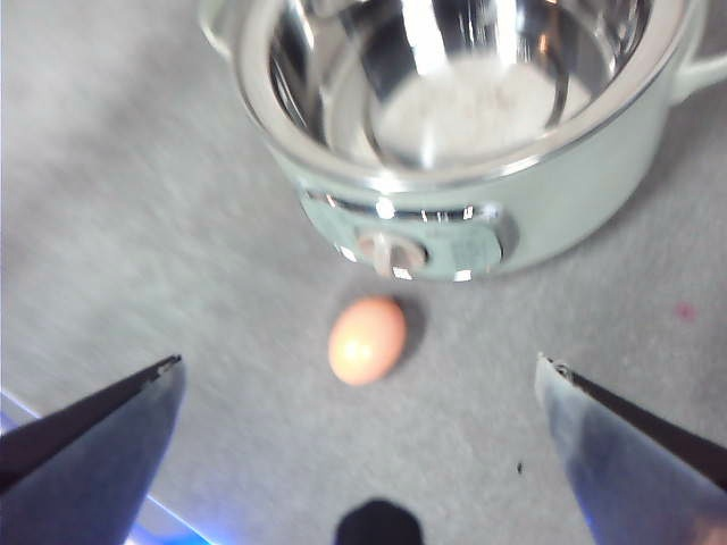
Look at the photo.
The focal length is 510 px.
### Less than 20 centimetres between the lens and pixel (131, 201)?
No.

### Work out how far pixel (431, 95) is from pixel (629, 199).
Approx. 15.5 centimetres.

### I'd like the distance from the camera to pixel (442, 244).
Approx. 25.5 centimetres.

### please estimate depth for pixel (431, 95)
Approx. 37.9 centimetres.

### Of pixel (95, 60) and pixel (242, 185), which one is farther from the camera?
Pixel (95, 60).

### From where this photo was taken, how far away is pixel (629, 199)?
Approx. 33.1 centimetres.

### Estimate the distance that separates pixel (95, 60) and pixel (212, 457).
Approx. 42.6 centimetres.

### Work out how far pixel (212, 457) is from the camera's viewpoint.
Approx. 34.7 centimetres.

